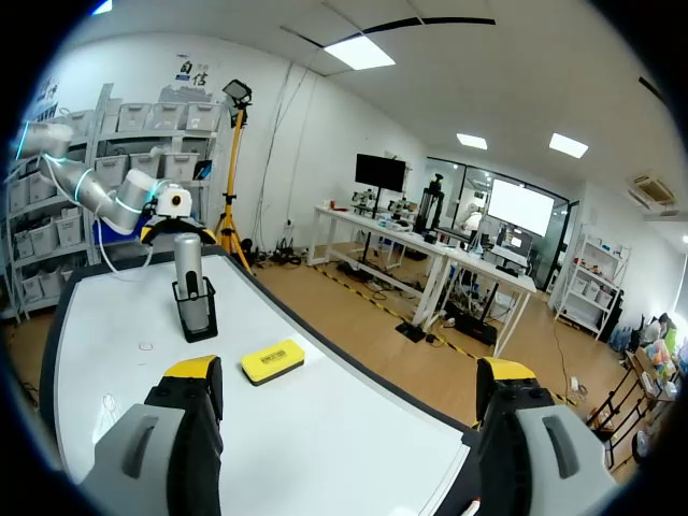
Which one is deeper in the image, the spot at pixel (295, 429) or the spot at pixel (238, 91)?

spot at pixel (238, 91)

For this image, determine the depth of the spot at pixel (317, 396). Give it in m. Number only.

0.31

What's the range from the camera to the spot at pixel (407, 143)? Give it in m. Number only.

4.51

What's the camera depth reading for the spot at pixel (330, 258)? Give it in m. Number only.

3.20

